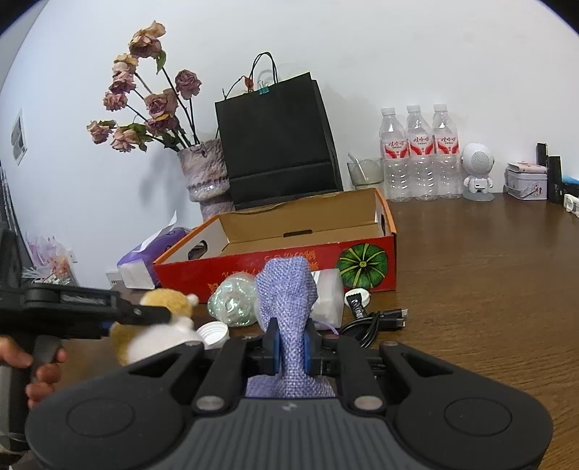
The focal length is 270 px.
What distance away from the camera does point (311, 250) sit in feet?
0.948

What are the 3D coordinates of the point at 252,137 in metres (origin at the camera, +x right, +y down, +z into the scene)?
(-0.086, -0.279, 0.565)

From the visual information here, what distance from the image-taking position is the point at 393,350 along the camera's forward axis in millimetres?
82

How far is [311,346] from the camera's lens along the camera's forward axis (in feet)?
0.328

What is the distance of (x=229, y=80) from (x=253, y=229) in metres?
0.441

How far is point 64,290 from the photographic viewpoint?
14.9 centimetres

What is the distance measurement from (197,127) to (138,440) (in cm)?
82.3

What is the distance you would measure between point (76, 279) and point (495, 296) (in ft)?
6.744

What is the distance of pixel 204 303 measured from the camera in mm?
367

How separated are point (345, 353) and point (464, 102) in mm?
683

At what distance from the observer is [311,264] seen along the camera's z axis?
29.7 cm

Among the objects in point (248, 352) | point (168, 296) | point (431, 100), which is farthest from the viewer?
point (431, 100)

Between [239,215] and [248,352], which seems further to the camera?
[239,215]

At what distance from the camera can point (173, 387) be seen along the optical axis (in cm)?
6.0

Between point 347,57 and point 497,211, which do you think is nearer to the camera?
point 497,211

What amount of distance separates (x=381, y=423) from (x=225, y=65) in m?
0.806

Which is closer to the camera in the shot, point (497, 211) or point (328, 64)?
point (497, 211)

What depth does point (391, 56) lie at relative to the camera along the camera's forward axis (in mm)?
466

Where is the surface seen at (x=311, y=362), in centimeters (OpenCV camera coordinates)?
(0.7, 3.7, 9.2)

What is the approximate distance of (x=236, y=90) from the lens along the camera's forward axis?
568mm

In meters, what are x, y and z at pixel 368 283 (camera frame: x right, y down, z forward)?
(0.089, 0.027, 0.296)

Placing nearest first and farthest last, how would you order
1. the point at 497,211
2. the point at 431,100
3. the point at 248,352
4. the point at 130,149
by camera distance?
the point at 248,352 → the point at 497,211 → the point at 431,100 → the point at 130,149

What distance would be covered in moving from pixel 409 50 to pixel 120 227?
1.218 metres
